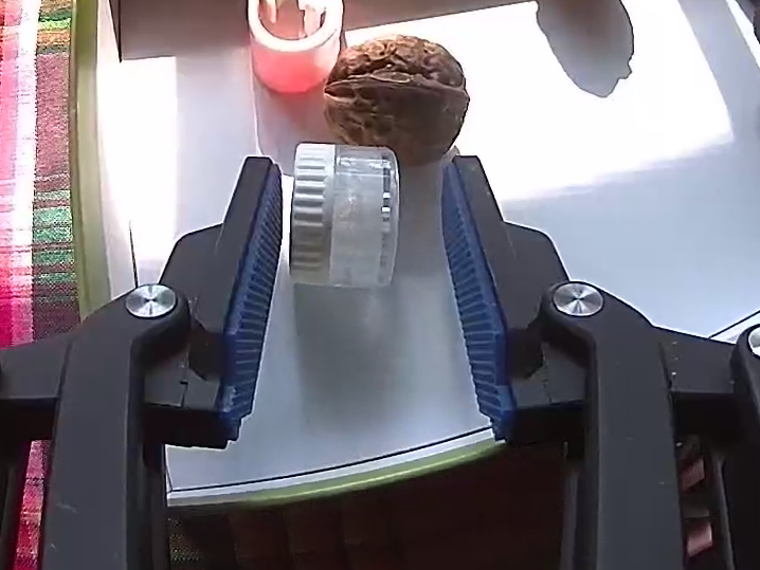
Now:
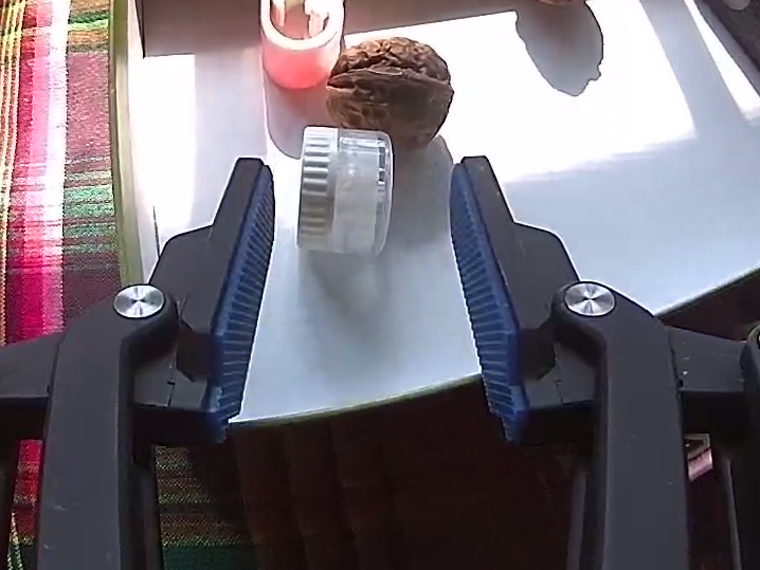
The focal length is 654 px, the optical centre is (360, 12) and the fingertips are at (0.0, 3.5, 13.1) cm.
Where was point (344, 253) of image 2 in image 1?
[345, 287]
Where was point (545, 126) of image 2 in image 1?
[571, 131]
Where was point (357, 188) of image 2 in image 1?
[358, 217]
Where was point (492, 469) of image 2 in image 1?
[509, 522]
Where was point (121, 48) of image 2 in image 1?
[86, 51]
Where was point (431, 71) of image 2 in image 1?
[443, 76]
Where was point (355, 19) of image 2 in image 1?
[356, 14]
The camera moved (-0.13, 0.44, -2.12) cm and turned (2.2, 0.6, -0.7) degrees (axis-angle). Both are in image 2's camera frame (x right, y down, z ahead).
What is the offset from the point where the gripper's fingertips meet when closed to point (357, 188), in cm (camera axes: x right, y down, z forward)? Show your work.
In image 1: (358, 217)
Lens distortion: small
Corrected for the turn = (358, 217) rotated by (-2.2, -0.6, 0.7) degrees = (348, 245)
Disparity in y = 245 - 188 = 57 px
Pixels from centre = 245 - 12 = 233 px
Depth = (focal length × move down - pixels from centre × move ahead) / disparity = (654 × 0.44 - 233 × (-2.12)) / 57 = (287.76 - (-493.96)) / 57 = 781.72 / 57 = 13.7 cm
Right of the camera = (x - centre x) × depth / focal length = (357 - 360) × 13.7 / 654 = -0.1 cm
Down from the camera = (y - centre y) × depth / focal length = (188 - 12) × 13.7 / 654 = 3.7 cm
Offset = (right, down, depth) - fingertips = (-0.1, 3.7, 13.7) - (0.0, 3.5, 13.1) = (-0.1, 0.2, 0.6) cm
Is that point where the fingertips would close? maybe
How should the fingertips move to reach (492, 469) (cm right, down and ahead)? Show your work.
In image 1: (509, 522)
Lens distortion: too large to triangulate
Estimated depth ≈ 11.4 cm
Right of the camera ≈ 2.9 cm
Down from the camera ≈ 9.9 cm
Offset = (right, down, depth) - fingertips = (2.9, 9.9, 11.4) - (0.0, 3.5, 13.1) = (2.9, 6.4, -1.7) cm
Is that point where the fingertips would close? no
